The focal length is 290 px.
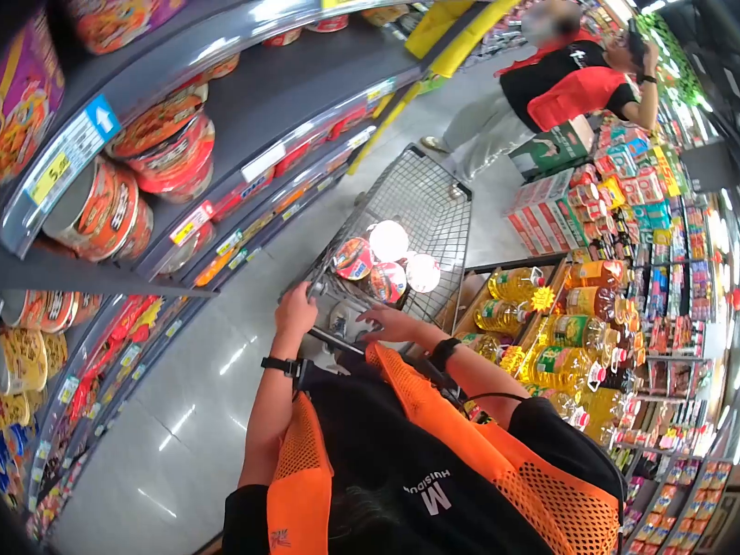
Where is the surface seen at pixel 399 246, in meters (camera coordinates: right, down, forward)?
(0.105, -0.111, 1.025)

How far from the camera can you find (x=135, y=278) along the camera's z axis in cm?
37.2

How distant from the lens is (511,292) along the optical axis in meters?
1.292

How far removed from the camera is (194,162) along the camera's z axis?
1.071 feet

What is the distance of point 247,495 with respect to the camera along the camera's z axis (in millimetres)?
298

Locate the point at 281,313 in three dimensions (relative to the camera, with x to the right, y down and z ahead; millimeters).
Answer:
(-178, 73, 551)

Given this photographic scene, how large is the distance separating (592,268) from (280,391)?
122.1 cm

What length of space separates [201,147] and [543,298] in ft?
4.045

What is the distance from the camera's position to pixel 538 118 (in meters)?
1.028

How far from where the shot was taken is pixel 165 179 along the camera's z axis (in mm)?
310

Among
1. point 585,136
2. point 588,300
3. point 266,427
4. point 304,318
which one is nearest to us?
point 266,427

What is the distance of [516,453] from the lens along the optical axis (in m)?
0.226

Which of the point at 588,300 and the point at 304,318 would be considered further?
the point at 588,300

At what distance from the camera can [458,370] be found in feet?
1.643

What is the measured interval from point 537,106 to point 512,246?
45.86 inches

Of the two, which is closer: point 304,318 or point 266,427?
point 266,427

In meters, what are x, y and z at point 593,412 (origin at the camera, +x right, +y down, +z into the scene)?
(1.130, 0.692, 0.986)

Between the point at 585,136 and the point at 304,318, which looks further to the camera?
the point at 585,136

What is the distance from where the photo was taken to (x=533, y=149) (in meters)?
1.912

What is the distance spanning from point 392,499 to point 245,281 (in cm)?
123.6

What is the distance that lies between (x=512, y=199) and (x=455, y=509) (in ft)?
7.449

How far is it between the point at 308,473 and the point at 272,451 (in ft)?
0.475

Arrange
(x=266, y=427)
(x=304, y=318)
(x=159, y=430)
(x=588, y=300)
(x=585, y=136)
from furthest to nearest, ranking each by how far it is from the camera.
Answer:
(x=585, y=136) > (x=159, y=430) > (x=588, y=300) > (x=304, y=318) > (x=266, y=427)
